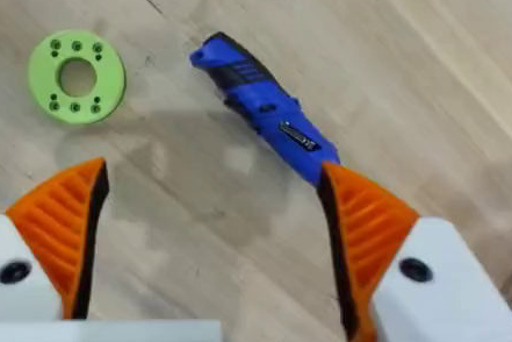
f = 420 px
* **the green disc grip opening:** 3 inches.
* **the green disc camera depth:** 16 inches.
